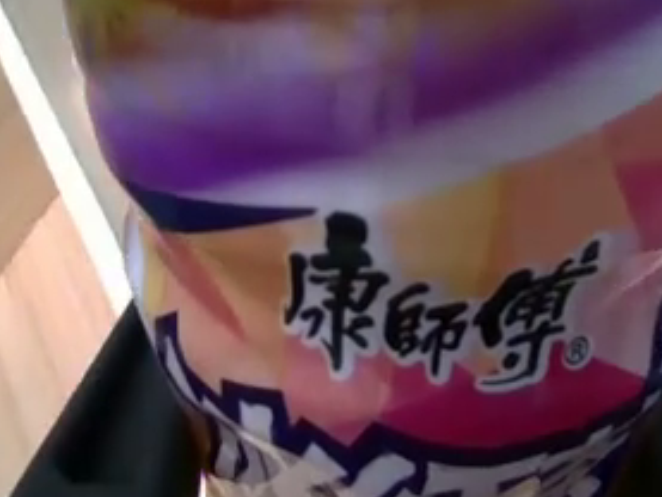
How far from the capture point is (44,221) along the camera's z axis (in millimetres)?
1282

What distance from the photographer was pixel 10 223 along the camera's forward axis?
1253 millimetres

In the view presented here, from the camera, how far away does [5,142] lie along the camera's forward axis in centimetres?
114.8

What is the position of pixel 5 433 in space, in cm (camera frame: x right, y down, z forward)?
(-52.0, 29.7, 124.5)

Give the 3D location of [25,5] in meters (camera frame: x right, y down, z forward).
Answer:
(-0.206, -0.163, 0.534)

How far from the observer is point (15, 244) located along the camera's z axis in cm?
129.0

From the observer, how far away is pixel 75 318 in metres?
1.194

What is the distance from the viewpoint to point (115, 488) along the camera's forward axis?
80mm

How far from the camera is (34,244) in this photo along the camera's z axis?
1.302 metres

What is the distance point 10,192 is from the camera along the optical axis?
1214 mm

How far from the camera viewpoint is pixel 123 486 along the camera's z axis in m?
0.080
